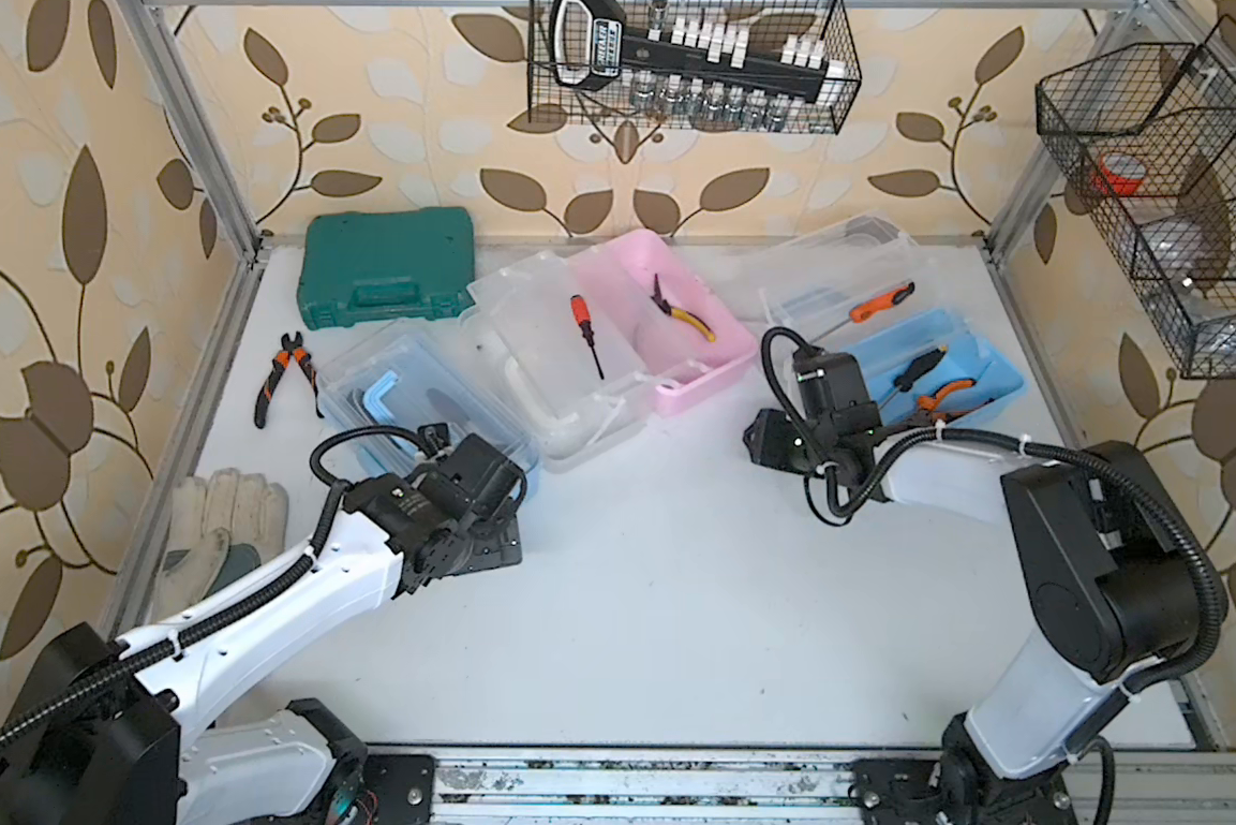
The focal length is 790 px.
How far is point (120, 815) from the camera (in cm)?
40.0
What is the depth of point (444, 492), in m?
0.652
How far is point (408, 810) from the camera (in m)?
0.742
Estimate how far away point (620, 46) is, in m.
0.870
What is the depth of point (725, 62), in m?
0.838
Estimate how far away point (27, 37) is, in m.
0.788
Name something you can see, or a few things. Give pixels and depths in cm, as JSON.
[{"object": "red tape roll", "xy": [1120, 174], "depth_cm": 81.9}, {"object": "black socket wrench set", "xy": [682, 75], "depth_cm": 88.2}, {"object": "green plastic tool case", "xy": [362, 266], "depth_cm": 115.8}]
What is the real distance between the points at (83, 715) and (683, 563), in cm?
61.3
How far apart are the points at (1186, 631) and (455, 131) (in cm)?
94.1
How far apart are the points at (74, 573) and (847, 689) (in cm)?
83.8
